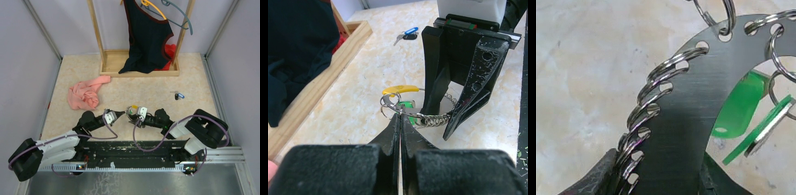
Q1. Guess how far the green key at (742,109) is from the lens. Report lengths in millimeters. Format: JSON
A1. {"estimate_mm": 144}

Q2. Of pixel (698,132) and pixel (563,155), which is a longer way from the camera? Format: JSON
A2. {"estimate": "pixel (563,155)"}

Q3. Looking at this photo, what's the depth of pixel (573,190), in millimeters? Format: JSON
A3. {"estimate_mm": 99}

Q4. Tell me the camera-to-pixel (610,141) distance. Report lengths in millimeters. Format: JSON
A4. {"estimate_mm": 235}

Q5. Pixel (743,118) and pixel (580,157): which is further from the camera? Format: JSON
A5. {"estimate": "pixel (580,157)"}

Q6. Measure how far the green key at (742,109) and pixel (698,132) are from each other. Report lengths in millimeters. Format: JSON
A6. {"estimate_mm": 29}

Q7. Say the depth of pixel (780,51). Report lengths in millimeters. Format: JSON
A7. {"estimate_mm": 127}

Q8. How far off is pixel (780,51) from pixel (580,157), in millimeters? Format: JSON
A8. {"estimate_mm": 148}

